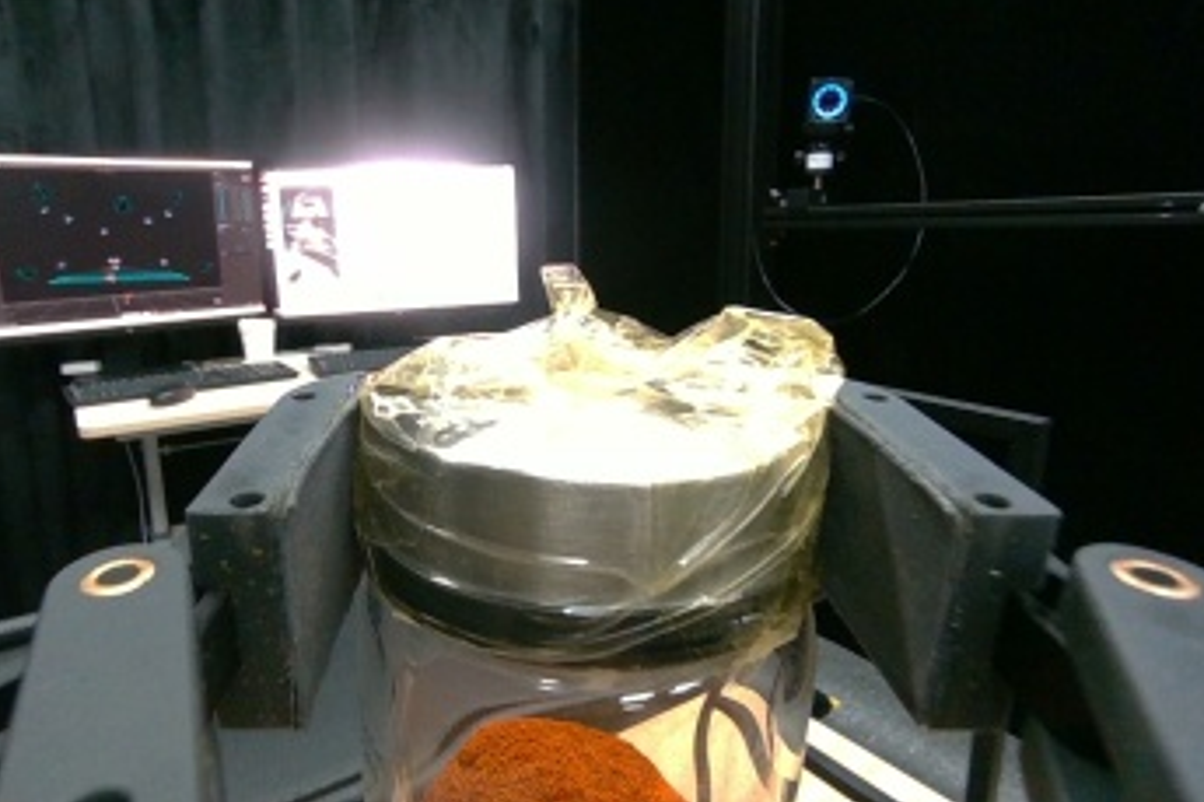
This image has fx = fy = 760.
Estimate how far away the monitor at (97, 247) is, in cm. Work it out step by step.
Actual size ≈ 37.2 cm
Edges: (89, 158), (105, 329)
Size in pixels = √((105 - 89)² + (329 - 158)²) = 172 px
Distance = focal length · actual size / size in pixels = 760 · 37.2 / 172 = 164.4 cm
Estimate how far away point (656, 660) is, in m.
0.075
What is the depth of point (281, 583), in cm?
7.3
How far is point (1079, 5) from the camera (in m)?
1.033
